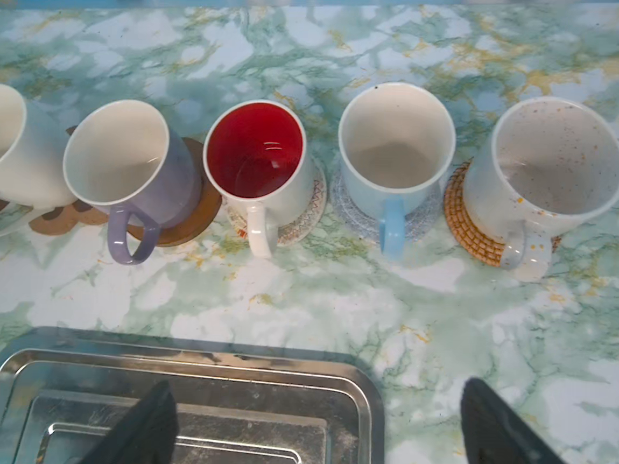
Q1. Robot: what's my move to the metal tray near column 280, row 438 in my own frame, on all axes in cm? Roughly is fine. Answer in JSON. Use signs: + is right and up and forward.
A1. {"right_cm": -2, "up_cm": -21, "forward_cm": 12}

Q2. What lateral correction lines the TCP up with the lavender mug near column 129, row 169 in cm? Roughly is fine. Answer in JSON. Positive means right.
A2. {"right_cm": -17}

Q3. How far does the TCP still need to travel forward to reach the level of the lavender mug near column 129, row 169 in cm? Roughly is fine. Answer in JSON.
A3. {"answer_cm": 26}

